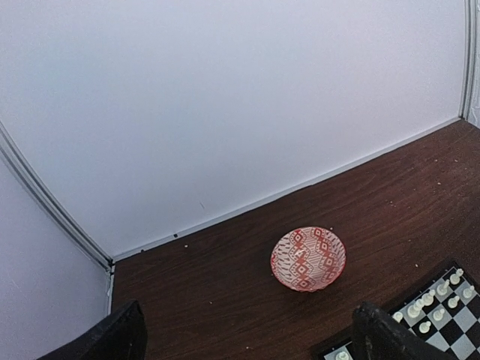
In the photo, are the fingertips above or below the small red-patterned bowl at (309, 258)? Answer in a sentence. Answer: The fingertips appear below the small red-patterned bowl at (309, 258) in the photo.
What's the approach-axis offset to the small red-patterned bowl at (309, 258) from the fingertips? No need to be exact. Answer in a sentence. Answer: Moving straight along its axis, the tool tip reaches the level of the small red-patterned bowl after 27 centimetres.
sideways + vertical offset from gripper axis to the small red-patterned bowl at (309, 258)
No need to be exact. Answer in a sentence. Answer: The sideways and vertical offset from the gripper's axis to the small red-patterned bowl at (309, 258) is 11 centimetres right and 20 centimetres down.
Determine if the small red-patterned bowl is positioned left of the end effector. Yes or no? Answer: No.
